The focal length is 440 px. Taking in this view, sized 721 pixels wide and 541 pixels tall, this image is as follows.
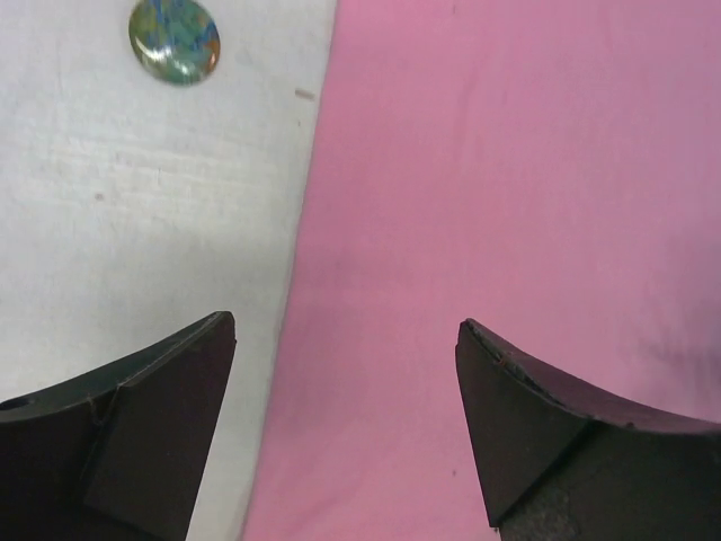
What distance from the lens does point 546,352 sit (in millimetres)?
342

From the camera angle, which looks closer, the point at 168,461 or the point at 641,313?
the point at 168,461

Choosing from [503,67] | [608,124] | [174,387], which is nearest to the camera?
[174,387]

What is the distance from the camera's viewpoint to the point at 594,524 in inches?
2.55

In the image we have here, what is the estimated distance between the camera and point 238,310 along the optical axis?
253 millimetres

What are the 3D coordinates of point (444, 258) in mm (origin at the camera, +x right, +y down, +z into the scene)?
(58, -11, 299)

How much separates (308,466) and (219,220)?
0.161 meters

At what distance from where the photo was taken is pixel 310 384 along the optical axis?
27.4cm

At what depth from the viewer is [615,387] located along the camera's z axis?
0.374 m

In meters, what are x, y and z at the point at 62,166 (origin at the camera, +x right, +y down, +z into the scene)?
(-0.145, -0.054, 0.215)

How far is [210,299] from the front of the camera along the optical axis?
24.7 centimetres

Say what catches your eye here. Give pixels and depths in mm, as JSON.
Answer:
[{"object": "brooch", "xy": [175, 41], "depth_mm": 222}]

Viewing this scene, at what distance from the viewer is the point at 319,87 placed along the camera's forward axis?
25.6 centimetres

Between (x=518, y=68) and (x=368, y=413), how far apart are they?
256 mm

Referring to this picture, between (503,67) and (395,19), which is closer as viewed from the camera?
(395,19)

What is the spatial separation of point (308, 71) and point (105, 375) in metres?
0.214

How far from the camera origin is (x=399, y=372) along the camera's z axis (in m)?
0.296

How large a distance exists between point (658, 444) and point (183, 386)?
0.097 m
